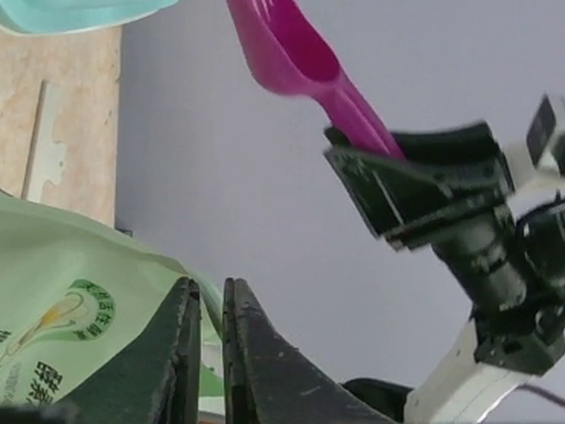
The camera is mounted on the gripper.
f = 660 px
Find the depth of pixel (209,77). 93.1cm
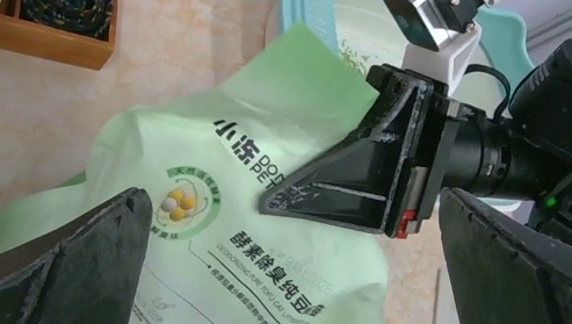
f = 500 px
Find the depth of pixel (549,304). 8.6cm
